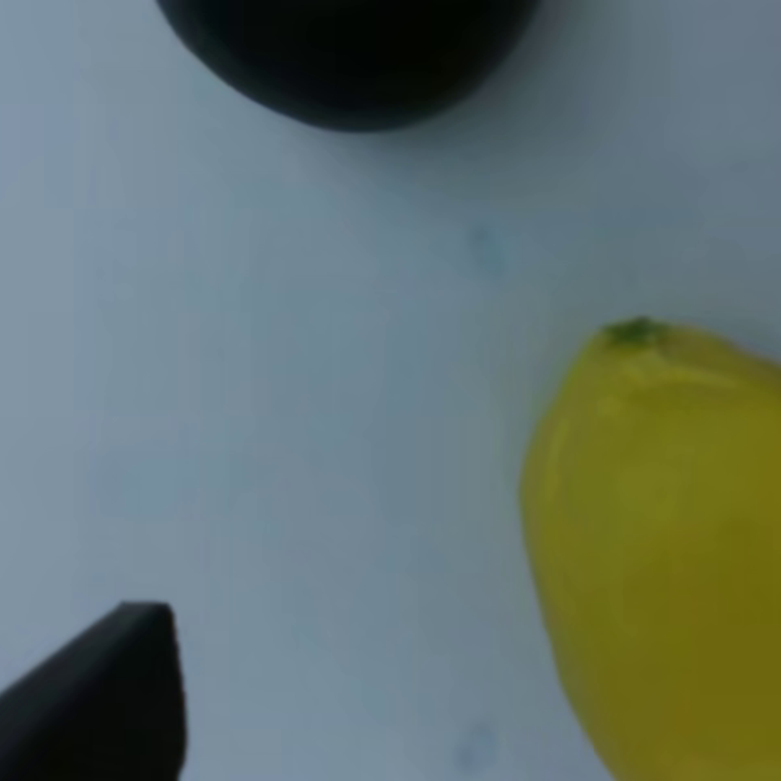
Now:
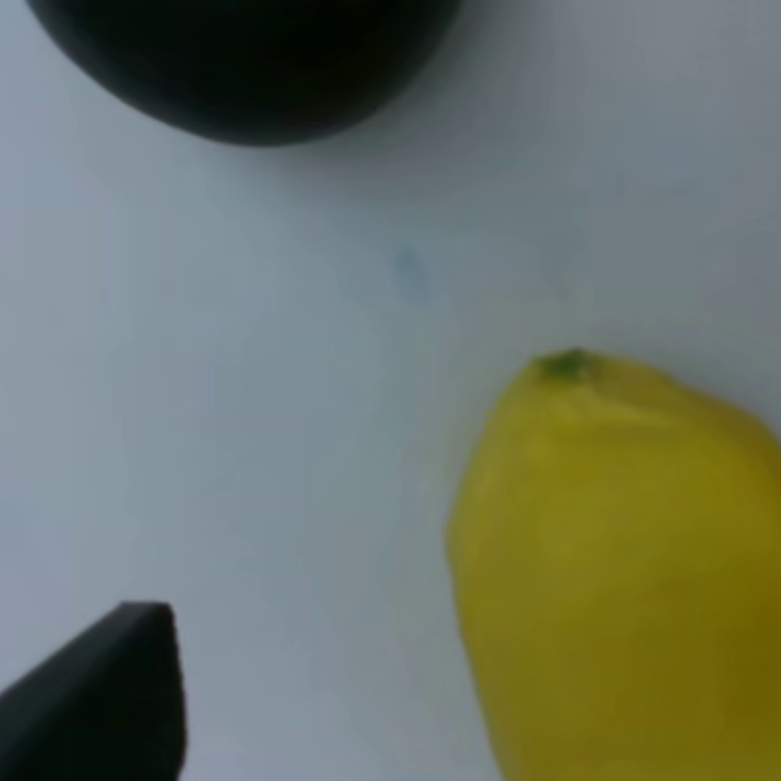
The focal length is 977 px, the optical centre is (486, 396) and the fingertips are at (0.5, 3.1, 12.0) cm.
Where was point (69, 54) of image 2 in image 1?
[191, 48]
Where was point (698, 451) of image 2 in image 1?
[756, 408]
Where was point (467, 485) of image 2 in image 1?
[537, 447]
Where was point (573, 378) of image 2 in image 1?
[641, 343]
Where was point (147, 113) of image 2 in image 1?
[256, 100]
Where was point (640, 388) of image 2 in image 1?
[702, 353]
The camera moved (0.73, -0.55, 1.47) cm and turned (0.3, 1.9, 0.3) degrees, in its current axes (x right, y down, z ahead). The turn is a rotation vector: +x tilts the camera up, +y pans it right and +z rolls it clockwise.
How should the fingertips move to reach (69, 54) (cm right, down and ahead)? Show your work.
Same point in image 1: (191, 48)
Lens distortion: small
Corrected for the turn = (191, 48) rotated by (-0.3, -1.9, -0.3) degrees = (154, 52)
Disparity in x = 154 - 69 = 85 px
Pixels from centre = 154 - 486 = -332 px
Depth = (focal length * move right - pixels from centre * move ahead) / disparity = (977 * 0.73 - (-332) * 1.47) / 85 = (713.21 - (-488.04)) / 85 = 1201.25 / 85 = 14.1 cm
Right of the camera = (x - centre x) * depth / focal length = (69 - 486) * 14.1 / 977 = -6.0 cm
Down from the camera = (y - centre y) * depth / focal length = (54 - 396) * 14.1 / 977 = -4.9 cm
Offset = (right, down, depth) - fingertips = (-6.0, -4.9, 14.1) - (0.5, 3.1, 12.0) = (-6.5, -8.0, 2.1) cm
If I closed now, would that point be between the fingertips? no
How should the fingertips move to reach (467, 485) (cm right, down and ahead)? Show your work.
Same point in image 1: (537, 447)
Lens distortion: small
Corrected for the turn = (537, 447) rotated by (-0.3, -1.9, -0.3) degrees = (505, 452)
Disparity in x = 505 - 467 = 38 px
Pixels from centre = 505 - 486 = 19 px
Depth = (focal length * move right - pixels from centre * move ahead) / disparity = (977 * 0.73 - 19 * 1.47) / 38 = (713.21 - 27.93) / 38 = 685.28 / 38 = 18.0 cm
Right of the camera = (x - centre x) * depth / focal length = (467 - 486) * 18.0 / 977 = -0.4 cm
Down from the camera = (y - centre y) * depth / focal length = (485 - 396) * 18.0 / 977 = 1.6 cm
Offset = (right, down, depth) - fingertips = (-0.4, 1.6, 18.0) - (0.5, 3.1, 12.0) = (-0.9, -1.5, 6.0) cm
If I closed now, would that point be between the fingertips? no
